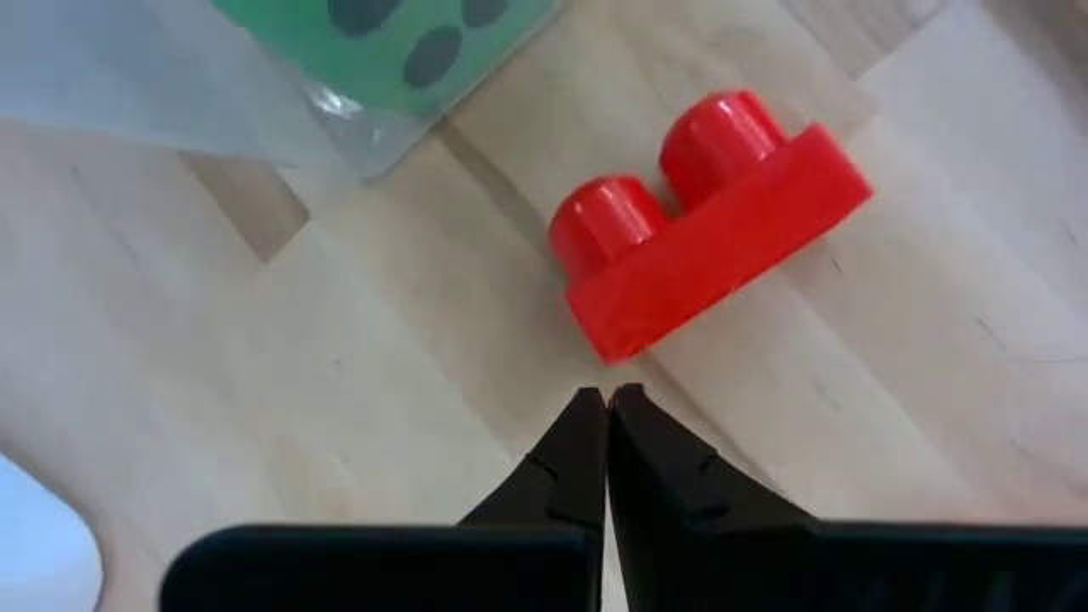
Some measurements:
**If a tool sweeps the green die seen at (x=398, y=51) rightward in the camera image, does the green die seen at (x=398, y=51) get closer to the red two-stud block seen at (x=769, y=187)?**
yes

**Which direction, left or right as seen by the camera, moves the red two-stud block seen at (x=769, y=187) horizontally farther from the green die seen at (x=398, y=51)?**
right

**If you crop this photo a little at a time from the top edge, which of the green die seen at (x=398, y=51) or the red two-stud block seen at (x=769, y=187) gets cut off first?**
the green die

